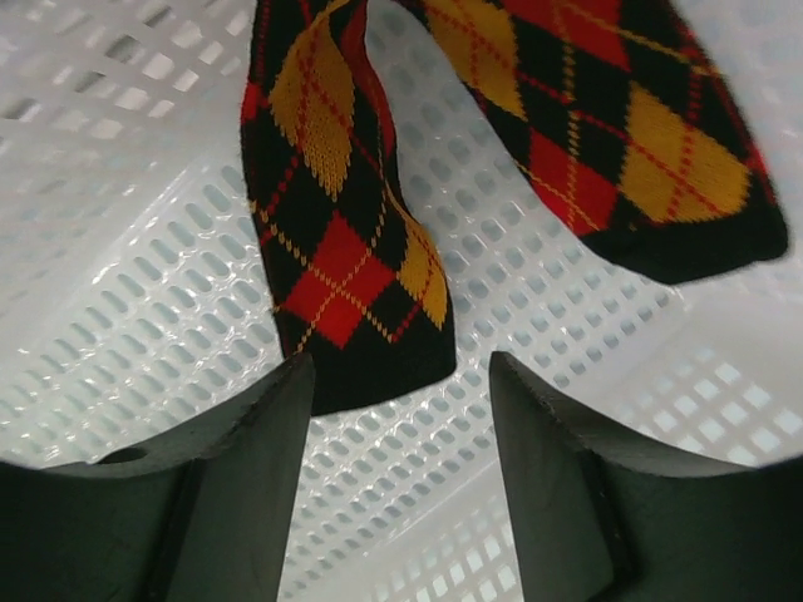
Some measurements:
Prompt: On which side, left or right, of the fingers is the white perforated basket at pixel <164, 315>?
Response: left

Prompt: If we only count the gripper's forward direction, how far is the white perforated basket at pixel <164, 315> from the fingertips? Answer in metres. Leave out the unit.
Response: 0.030

